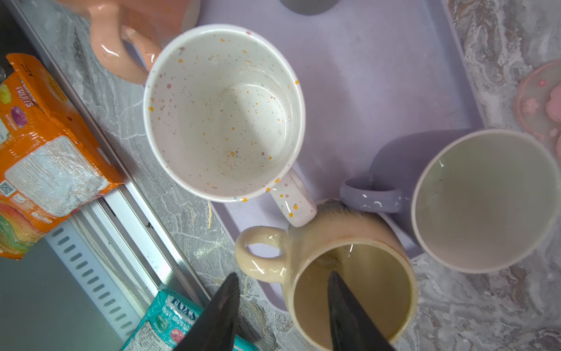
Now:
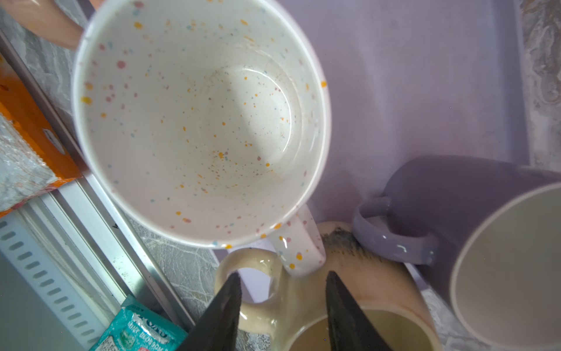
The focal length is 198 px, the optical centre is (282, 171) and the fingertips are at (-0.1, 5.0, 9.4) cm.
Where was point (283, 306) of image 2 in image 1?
[289, 254]
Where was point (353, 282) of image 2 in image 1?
[339, 228]
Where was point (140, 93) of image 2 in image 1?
[178, 105]
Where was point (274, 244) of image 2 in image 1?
[276, 200]
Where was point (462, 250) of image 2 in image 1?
[415, 190]
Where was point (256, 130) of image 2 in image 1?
[258, 131]
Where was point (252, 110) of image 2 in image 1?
[255, 115]
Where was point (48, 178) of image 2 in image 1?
[98, 186]
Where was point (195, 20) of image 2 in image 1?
[213, 54]
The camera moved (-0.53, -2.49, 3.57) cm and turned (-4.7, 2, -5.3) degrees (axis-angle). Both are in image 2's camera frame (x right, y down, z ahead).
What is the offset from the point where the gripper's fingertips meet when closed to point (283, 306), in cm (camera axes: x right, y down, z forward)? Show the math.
In image 1: (289, 254)
Lens distortion: small
Without the rotation = (289, 254) rotated by (4.7, -2, 5.3) degrees = (275, 235)
Parallax in y = 235 - 306 = -71 px
Pixels from centre = 235 - 171 = 64 px
Depth = (focal length * move down - pixels from centre * move ahead) / parallax = (198 * (-2.49) - 64 * 3.57) / (-71) = (-493.02 - 228.48) / (-71) = -721.5 / (-71) = 10.2 cm
Right of the camera ~ 0.1 cm
Down from the camera ~ 6.5 cm
From the fingertips = (right, down, depth) - fingertips = (0.1, 6.5, 10.2) - (-0.1, 5.0, 9.4) = (0.2, 1.5, 0.8) cm
If I closed now, would that point be between the fingertips? maybe
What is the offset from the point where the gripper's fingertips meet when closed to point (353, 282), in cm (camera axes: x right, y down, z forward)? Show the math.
In image 1: (339, 228)
Lens distortion: small
Without the rotation = (339, 228) rotated by (4.7, -2, 5.3) degrees = (326, 215)
Parallax in y = 215 - 282 = -67 px
Pixels from centre = 215 - 171 = 44 px
Depth = (focal length * move down - pixels from centre * move ahead) / parallax = (198 * (-2.49) - 44 * 3.57) / (-67) = (-493.02 - 157.08) / (-67) = -650.1 / (-67) = 9.7 cm
Right of the camera ~ 3.5 cm
Down from the camera ~ 5.1 cm
From the fingertips = (right, down, depth) - fingertips = (3.5, 5.1, 9.7) - (-0.1, 5.0, 9.4) = (3.6, 0.1, 0.3) cm
If I closed now, would that point be between the fingertips? maybe
